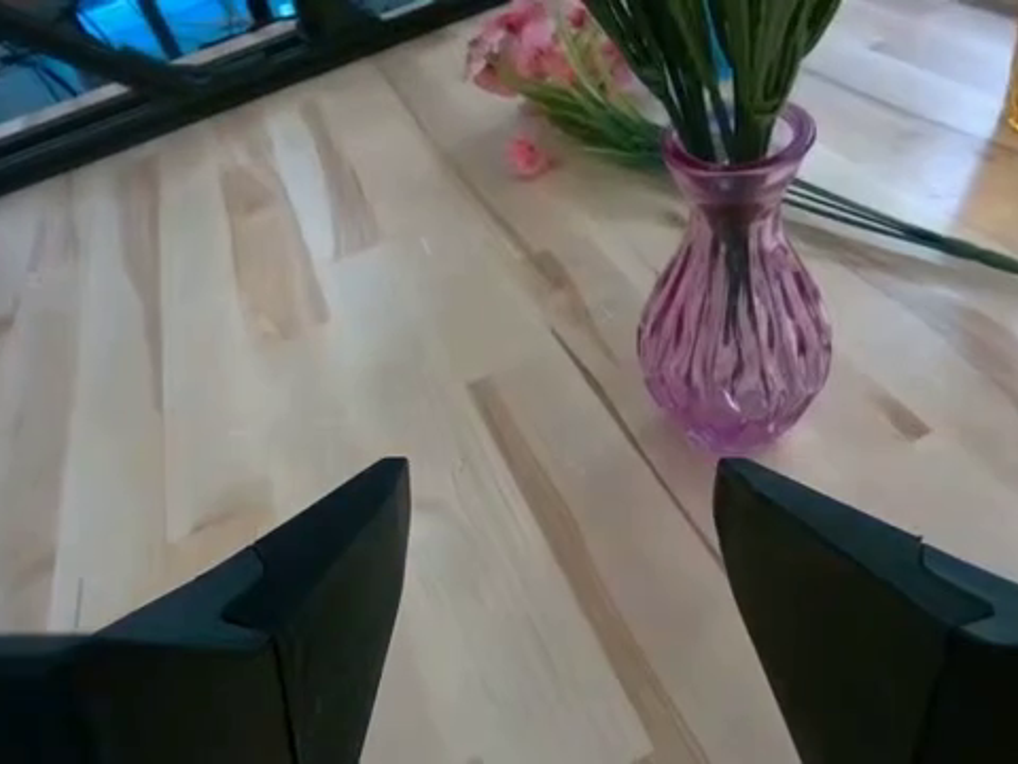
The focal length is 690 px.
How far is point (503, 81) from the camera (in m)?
0.41
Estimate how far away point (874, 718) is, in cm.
6.9
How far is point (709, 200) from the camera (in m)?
0.18
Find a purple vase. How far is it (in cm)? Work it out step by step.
Position in the image: (736, 338)
Opposite edges: (655, 289), (811, 276)
Size in pixels = √((811 - 655)² + (289 - 276)²) = 157 px
Physical size ≈ 4.5 cm
Distance = focal length · physical size / size in pixels = 690 · 4.5 / 157 = 19.8 cm
